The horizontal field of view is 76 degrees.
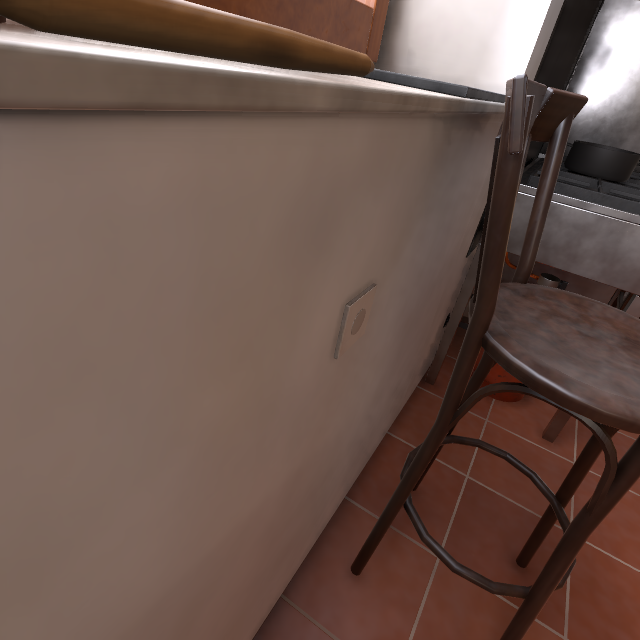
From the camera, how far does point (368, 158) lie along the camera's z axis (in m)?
0.409

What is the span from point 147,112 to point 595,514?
78.2 centimetres

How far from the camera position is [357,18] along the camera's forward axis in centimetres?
92.4

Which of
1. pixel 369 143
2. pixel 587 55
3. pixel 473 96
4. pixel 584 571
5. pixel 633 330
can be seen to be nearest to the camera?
pixel 369 143

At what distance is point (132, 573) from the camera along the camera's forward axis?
34.1 centimetres

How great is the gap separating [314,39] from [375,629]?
3.721 feet

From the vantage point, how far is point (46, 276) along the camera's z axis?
177 millimetres

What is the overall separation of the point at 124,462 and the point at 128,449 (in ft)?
0.034

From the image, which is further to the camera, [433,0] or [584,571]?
[584,571]

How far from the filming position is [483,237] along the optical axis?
0.646m

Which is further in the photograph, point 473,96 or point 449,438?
point 449,438

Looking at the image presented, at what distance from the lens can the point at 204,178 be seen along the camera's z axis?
23.3 centimetres

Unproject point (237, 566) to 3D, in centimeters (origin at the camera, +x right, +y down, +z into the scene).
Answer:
(-11.9, 35.5, 58.3)

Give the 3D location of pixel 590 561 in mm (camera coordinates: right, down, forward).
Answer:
(781, 697, 1168)

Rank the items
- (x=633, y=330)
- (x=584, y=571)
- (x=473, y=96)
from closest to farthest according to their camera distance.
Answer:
(x=473, y=96) → (x=633, y=330) → (x=584, y=571)

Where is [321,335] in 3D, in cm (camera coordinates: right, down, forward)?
(0.2, 1.9, 49.7)

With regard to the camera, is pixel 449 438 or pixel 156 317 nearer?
pixel 156 317

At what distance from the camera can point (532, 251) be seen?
2.611 ft

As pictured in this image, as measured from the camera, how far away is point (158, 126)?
0.638ft

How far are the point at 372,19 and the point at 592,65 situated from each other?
175.4 centimetres

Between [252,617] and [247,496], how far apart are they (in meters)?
0.477

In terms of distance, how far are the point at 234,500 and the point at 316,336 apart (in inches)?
8.39

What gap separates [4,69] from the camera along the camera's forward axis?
12.7 cm
